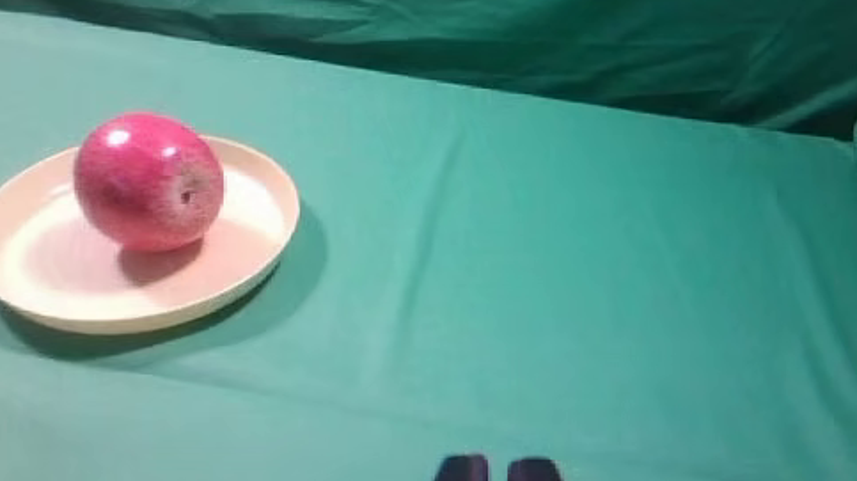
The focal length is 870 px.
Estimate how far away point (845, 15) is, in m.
0.688
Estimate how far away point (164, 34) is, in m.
0.788
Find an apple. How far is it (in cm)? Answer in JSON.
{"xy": [148, 178], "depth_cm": 48.7}
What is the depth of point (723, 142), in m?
0.685
